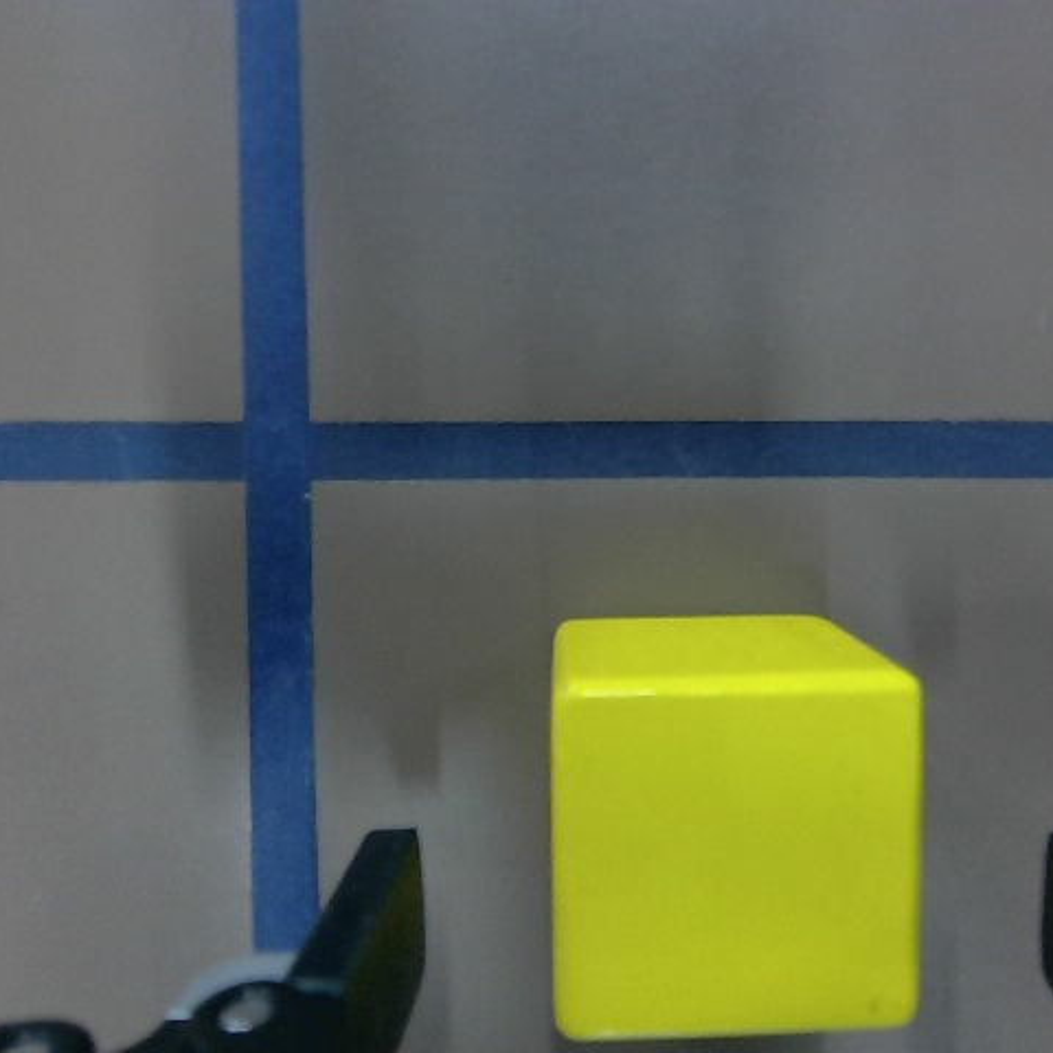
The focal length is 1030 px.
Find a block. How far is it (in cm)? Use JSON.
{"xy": [740, 755], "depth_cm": 13.5}
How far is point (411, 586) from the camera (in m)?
0.181
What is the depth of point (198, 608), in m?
0.179
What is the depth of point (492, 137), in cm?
17.5
